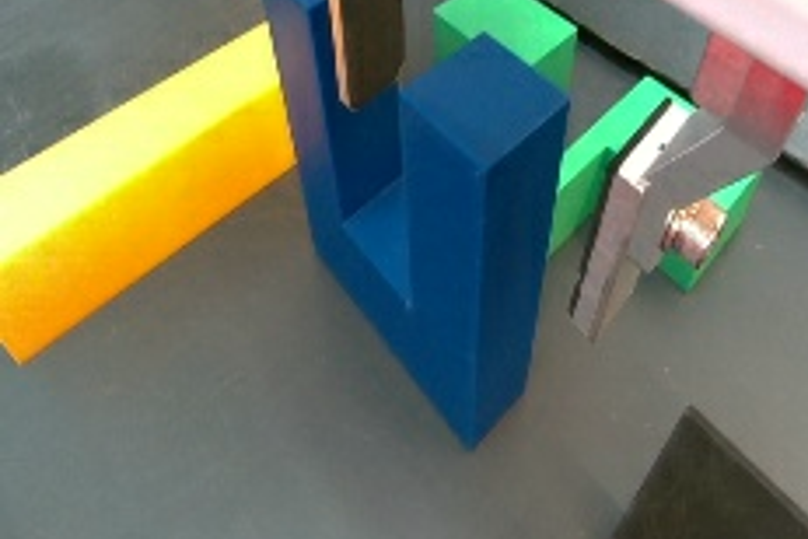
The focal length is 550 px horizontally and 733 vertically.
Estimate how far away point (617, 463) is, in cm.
19.3
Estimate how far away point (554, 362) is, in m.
0.214
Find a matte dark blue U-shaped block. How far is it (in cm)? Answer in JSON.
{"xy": [431, 204], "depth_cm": 14.3}
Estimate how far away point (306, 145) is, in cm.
19.7
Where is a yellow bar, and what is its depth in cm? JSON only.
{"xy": [99, 211], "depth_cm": 21.1}
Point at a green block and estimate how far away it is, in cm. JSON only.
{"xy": [540, 36], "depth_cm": 27.0}
